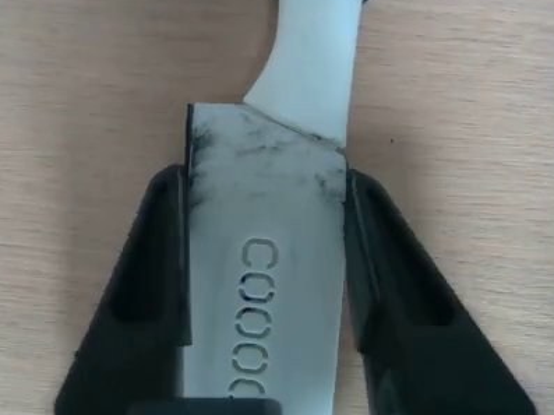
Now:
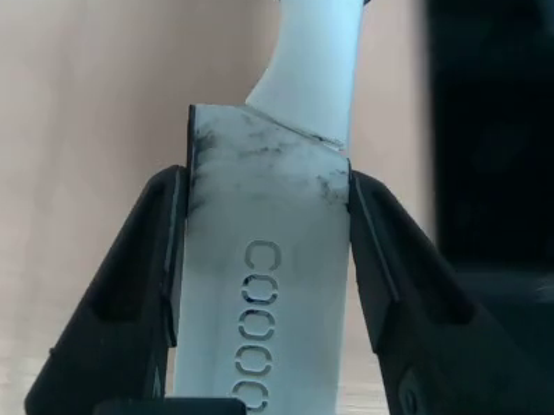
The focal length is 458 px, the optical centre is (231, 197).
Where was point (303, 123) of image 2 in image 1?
moved
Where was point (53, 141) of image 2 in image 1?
out of view
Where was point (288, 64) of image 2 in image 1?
moved
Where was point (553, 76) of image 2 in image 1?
out of view
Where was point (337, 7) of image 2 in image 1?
moved
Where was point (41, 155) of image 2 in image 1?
out of view
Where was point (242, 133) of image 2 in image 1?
moved
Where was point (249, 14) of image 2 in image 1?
out of view
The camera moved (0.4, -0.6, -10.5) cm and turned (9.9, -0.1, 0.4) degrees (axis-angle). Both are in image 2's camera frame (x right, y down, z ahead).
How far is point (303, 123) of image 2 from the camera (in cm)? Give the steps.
In image 1: it moved, so can't triangulate
Depth ≈ 13.1 cm
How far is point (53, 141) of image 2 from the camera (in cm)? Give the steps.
In image 1: out of view, so can't triangulate
Depth ≈ 23.1 cm
